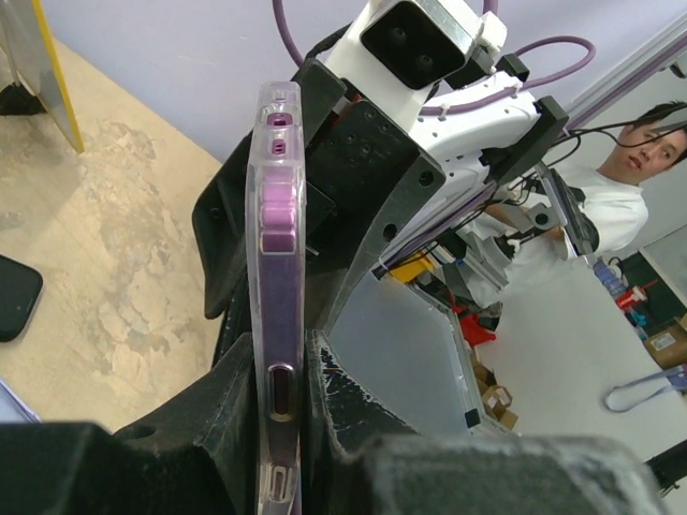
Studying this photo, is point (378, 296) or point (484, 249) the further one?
point (484, 249)

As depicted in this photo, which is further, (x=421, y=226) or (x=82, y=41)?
(x=421, y=226)

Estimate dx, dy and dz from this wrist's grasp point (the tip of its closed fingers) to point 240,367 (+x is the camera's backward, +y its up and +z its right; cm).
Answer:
(4.3, 0.1, -0.5)

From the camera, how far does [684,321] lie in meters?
2.776

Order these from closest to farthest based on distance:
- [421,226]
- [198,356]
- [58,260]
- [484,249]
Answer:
1. [58,260]
2. [198,356]
3. [421,226]
4. [484,249]

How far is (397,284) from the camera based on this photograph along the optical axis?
1.002 m

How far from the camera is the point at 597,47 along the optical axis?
28.36 inches

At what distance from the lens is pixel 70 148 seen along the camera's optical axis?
0.529 metres

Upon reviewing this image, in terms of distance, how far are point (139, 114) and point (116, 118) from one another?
54 millimetres

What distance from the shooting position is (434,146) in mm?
426

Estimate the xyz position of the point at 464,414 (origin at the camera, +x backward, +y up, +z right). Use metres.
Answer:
(-0.865, -0.291, 0.222)

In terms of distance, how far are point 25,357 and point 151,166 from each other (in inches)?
13.46

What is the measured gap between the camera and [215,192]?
23.5cm

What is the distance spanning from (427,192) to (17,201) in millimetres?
415

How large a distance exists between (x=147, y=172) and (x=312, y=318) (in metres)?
0.494

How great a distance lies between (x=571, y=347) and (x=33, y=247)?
124.35 inches

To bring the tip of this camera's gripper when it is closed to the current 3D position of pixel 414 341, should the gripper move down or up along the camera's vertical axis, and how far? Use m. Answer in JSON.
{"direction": "down", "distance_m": 0.136}

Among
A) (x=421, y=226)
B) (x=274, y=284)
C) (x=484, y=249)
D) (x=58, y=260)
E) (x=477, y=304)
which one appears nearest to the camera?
(x=274, y=284)

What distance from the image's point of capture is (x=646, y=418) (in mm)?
2505

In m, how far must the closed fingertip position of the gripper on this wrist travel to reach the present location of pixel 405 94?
0.152

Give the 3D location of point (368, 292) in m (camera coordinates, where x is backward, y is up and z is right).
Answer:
(-0.874, -0.066, 0.046)

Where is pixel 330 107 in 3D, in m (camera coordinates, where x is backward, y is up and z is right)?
(-0.214, 0.069, -0.007)

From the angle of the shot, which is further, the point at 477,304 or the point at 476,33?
the point at 477,304

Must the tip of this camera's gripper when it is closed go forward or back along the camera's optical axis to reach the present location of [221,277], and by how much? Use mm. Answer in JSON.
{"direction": "forward", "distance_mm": 44}

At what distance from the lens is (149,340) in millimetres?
457

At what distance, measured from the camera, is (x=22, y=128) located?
0.491 metres

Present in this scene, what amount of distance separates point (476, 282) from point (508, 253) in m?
0.181
